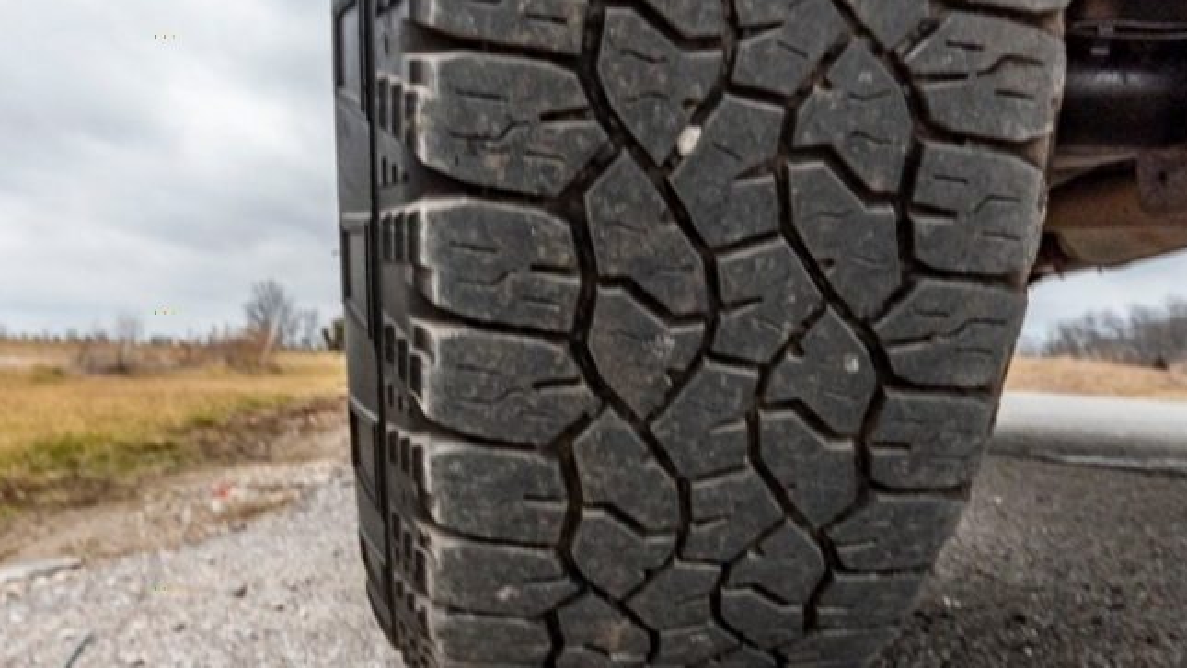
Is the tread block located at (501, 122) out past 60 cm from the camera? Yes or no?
No.
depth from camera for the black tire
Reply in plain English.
39.2 cm or so.
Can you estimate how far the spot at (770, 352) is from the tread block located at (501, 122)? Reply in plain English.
That's roughly 12.5 cm.
